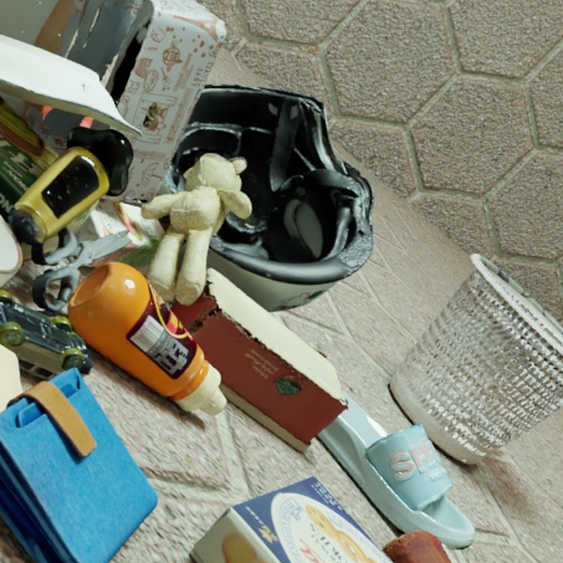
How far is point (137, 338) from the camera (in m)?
0.84
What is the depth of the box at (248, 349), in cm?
101.4
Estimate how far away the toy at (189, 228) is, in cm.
100.0
